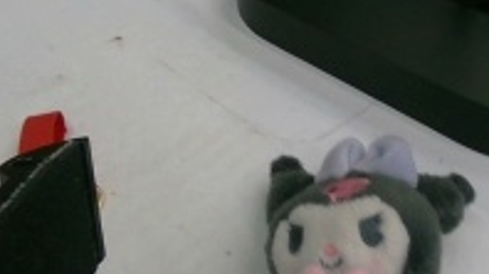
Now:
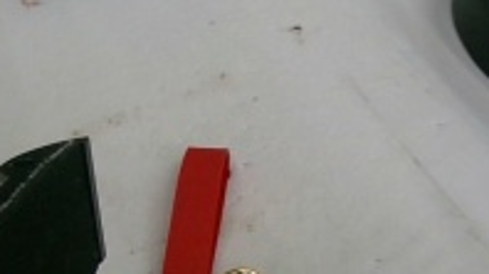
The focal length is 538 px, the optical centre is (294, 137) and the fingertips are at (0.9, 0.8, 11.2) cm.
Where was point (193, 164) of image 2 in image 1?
[31, 126]
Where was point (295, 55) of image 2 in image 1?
[116, 54]
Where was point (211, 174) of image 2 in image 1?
[46, 129]
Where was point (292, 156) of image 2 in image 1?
[116, 113]
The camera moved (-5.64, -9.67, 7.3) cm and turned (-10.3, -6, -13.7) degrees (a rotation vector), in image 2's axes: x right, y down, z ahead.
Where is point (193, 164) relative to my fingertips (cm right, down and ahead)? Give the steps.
In image 1: (31, 126)
Lens distortion: small
Corrected for the turn = (31, 126) rotated by (10.3, 6, 13.7) degrees = (112, -24)
Shift in y = -24 - 164 = -188 px
Pixels from centre = -24 - 137 = -161 px
Depth = (focal length * move down - pixels from centre * move ahead) / shift = (538 * (-9.67) - (-161) * 7.3) / (-188) = (-5202.46 - (-1175.3)) / (-188) = -4027.16 / (-188) = 21.4 cm
Right of the camera = (x - centre x) * depth / focal length = (193 - 294) * 21.4 / 538 = -4.0 cm
Down from the camera = (y - centre y) * depth / focal length = (164 - 137) * 21.4 / 538 = 1.1 cm
From the fingertips = (right, down, depth) - fingertips = (-4.0, 1.1, 21.4) - (0.9, 0.8, 11.2) = (-4.9, 0.3, 10.2) cm
Is that point where the fingertips would close? no
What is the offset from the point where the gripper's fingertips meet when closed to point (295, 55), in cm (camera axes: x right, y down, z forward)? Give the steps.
In image 1: (116, 54)
Lens distortion: small
Corrected for the turn = (116, 54) rotated by (10.3, 6, 13.7) degrees = (206, -79)
Shift in y = -79 - 55 = -134 px
Pixels from centre = -79 - 137 = -216 px
Depth = (focal length * move down - pixels from centre * move ahead) / shift = (538 * (-9.67) - (-216) * 7.3) / (-134) = (-5202.46 - (-1576.8)) / (-134) = -3625.66 / (-134) = 27.1 cm
Right of the camera = (x - centre x) * depth / focal length = (295 - 294) * 27.1 / 538 = 0.1 cm
Down from the camera = (y - centre y) * depth / focal length = (55 - 137) * 27.1 / 538 = -4.1 cm
From the fingertips = (right, down, depth) - fingertips = (0.1, -4.1, 27.1) - (0.9, 0.8, 11.2) = (-0.8, -4.9, 15.9) cm
Is that point where the fingertips would close? no
